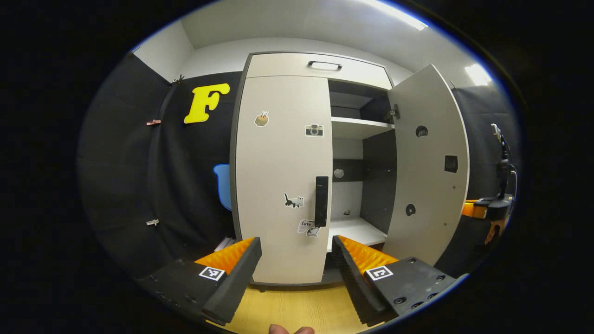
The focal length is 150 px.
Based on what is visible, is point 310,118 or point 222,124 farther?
point 222,124

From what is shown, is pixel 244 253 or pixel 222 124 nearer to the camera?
pixel 244 253

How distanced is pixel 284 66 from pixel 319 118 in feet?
0.780

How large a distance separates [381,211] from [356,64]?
0.645 meters

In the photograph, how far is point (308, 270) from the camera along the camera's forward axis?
1.290ft

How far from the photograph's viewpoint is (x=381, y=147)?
53.1cm

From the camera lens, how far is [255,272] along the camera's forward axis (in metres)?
0.375

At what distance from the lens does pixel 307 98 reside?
37.1 centimetres

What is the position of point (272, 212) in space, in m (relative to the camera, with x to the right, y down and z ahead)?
(-0.073, 0.126, 0.372)

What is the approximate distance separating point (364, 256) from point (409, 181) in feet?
1.207

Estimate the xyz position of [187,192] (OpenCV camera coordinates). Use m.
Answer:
(-0.633, 0.142, 0.660)

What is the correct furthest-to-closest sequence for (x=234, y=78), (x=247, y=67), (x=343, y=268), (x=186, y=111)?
1. (x=234, y=78)
2. (x=186, y=111)
3. (x=247, y=67)
4. (x=343, y=268)

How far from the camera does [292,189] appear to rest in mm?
375

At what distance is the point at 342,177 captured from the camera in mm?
712

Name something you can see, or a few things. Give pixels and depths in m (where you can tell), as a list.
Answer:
- yellow wooden floor (297, 306)
- white shelf (362, 127): 0.473 m
- drawer (320, 65): 0.374 m

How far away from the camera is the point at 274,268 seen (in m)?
0.381

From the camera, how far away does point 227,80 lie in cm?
69.2

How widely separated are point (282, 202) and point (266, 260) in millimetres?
229
